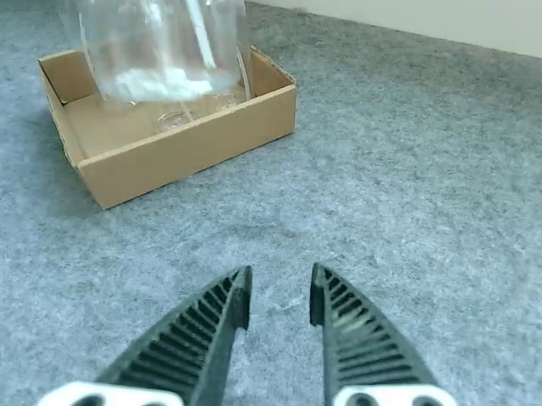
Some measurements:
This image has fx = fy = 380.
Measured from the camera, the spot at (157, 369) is 82 millimetres away.
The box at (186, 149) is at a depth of 251 millimetres.
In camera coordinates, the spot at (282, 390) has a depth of 176 millimetres.
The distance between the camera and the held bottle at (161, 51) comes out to 251 millimetres.
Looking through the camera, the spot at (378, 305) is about 201 millimetres away.
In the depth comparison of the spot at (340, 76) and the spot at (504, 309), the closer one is the spot at (504, 309).
